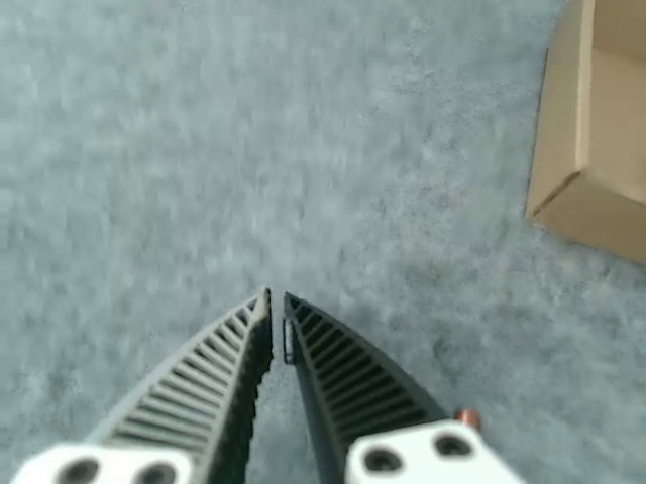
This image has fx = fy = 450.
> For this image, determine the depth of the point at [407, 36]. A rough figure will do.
26 centimeters
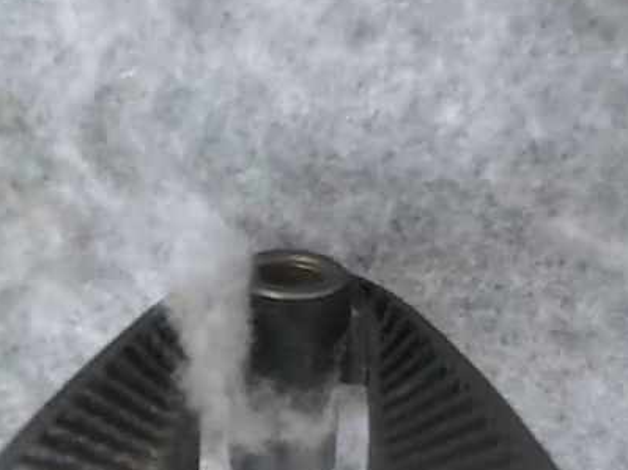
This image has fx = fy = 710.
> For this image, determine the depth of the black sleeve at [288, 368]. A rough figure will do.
11 centimeters
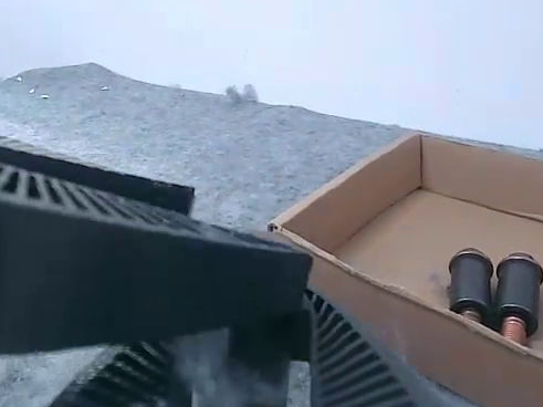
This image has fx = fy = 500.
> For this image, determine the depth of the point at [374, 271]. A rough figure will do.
25 centimeters
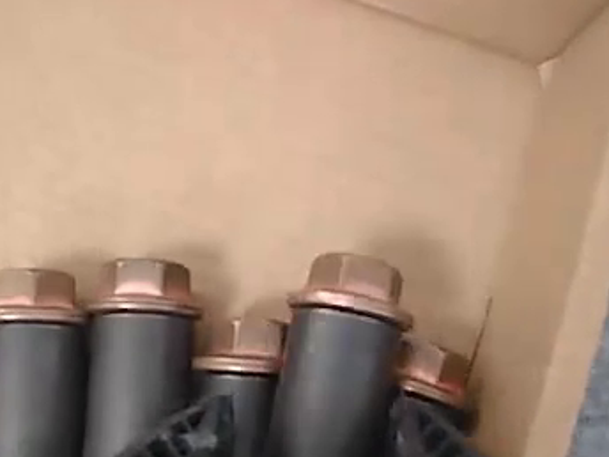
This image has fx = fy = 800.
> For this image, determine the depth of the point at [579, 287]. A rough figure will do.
11 centimeters
